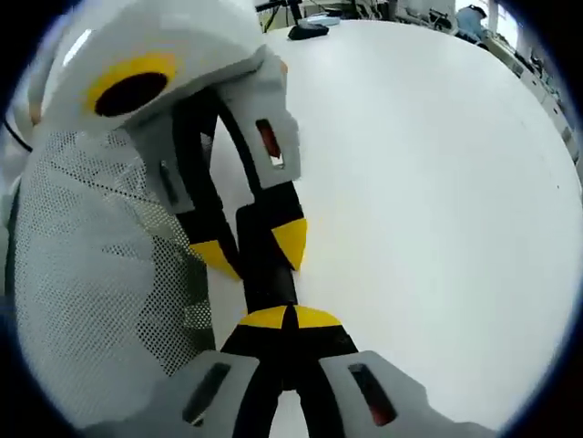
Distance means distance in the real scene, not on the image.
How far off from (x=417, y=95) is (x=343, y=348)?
11.52 inches

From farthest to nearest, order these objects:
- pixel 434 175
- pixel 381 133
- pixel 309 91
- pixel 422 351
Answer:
pixel 309 91
pixel 381 133
pixel 434 175
pixel 422 351

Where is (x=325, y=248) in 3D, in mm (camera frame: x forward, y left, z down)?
(149, -28, 24)

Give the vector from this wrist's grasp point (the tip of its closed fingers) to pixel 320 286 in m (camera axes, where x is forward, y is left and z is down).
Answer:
(0.013, -0.012, -0.003)

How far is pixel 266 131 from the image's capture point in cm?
8.4

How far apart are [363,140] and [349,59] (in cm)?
20.9

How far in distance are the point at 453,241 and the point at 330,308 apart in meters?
0.121

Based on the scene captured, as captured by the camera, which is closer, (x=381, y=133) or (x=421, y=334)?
(x=421, y=334)

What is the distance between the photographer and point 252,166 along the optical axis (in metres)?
0.091

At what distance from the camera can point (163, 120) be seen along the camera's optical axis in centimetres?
7.2

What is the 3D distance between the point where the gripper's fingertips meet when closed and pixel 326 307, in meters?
0.022

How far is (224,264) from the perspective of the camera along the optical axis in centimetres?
12.9

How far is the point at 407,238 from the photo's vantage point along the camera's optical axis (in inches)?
5.25

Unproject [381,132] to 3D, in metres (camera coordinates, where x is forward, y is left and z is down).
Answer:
(0.171, -0.096, -0.090)

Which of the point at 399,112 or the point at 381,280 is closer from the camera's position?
the point at 381,280

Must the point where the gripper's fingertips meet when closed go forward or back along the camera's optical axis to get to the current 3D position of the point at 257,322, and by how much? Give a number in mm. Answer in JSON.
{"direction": "back", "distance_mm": 41}

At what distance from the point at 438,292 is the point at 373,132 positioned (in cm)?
16.5

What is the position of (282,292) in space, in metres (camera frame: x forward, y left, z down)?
(0.131, 0.005, 0.054)

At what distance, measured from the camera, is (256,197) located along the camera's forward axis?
0.102 m

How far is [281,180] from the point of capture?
96mm

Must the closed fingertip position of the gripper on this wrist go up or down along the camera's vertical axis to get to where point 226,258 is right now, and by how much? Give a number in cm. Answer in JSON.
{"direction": "up", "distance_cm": 2.7}

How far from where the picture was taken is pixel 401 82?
192 millimetres

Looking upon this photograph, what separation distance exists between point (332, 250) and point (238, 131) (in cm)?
10.9

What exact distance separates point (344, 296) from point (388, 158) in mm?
131

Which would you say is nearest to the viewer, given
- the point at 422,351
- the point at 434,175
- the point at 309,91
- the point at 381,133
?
the point at 422,351

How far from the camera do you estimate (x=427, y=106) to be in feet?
0.552

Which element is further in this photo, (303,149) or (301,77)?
(301,77)
